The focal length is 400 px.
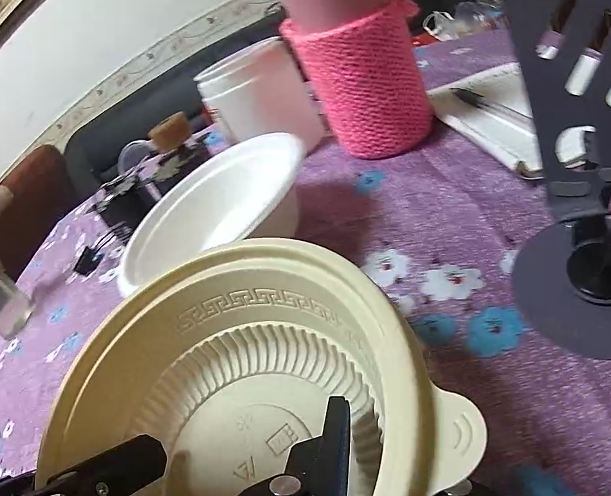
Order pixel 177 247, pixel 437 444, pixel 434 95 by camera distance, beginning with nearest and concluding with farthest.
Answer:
pixel 437 444
pixel 177 247
pixel 434 95

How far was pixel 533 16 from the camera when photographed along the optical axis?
3.61 inches

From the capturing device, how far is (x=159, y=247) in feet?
0.83

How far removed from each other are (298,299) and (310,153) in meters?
0.23

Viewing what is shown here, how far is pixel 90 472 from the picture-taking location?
10.4 cm

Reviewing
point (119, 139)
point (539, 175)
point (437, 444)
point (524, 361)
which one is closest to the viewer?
point (437, 444)

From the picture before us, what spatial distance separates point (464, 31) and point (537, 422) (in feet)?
3.62

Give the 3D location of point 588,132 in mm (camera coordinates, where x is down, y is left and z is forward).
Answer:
(-42, -89, 101)

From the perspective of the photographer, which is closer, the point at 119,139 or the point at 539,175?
the point at 539,175

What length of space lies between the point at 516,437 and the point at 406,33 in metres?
0.25

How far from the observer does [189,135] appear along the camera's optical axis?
12.11 inches

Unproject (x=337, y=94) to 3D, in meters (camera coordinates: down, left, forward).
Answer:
(-0.107, -0.019, 0.258)

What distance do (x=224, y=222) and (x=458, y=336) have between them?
17.8 cm

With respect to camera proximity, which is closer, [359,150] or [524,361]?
[524,361]

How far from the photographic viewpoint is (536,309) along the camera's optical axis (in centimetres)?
14.1

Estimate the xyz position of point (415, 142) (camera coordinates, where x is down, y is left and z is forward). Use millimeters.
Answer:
(-78, -77, 273)

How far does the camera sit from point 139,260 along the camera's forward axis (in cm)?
23.7

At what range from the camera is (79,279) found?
39.9 cm

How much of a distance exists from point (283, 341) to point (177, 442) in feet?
0.21

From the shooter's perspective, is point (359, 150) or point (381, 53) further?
point (359, 150)

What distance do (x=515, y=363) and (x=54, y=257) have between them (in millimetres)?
606

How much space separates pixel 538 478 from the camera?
0.09 m

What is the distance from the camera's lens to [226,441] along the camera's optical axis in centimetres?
13.9
